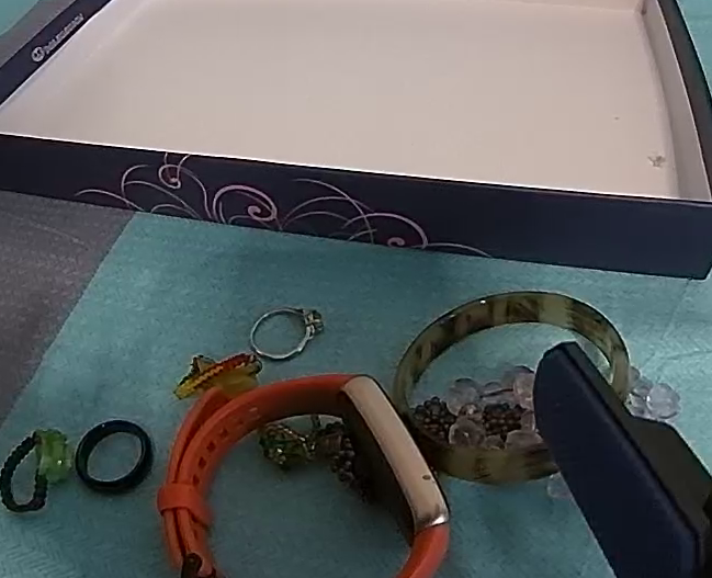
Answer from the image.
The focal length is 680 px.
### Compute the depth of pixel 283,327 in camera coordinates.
0.202 m

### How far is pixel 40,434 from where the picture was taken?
0.167 m

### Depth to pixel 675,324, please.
0.188 m

